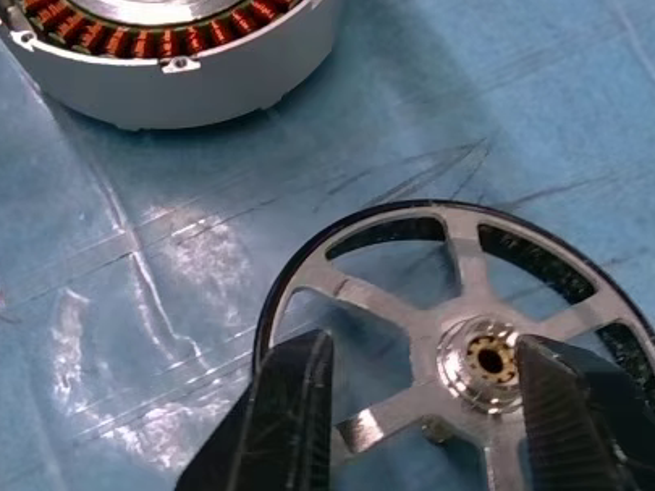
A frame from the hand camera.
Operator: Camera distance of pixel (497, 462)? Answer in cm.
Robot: 11.6
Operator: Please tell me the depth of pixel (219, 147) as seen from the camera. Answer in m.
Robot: 0.169
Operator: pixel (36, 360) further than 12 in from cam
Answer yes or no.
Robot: no
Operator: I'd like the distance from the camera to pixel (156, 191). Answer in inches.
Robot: 6.5
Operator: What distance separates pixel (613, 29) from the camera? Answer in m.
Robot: 0.186
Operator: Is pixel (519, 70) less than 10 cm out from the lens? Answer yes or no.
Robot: no
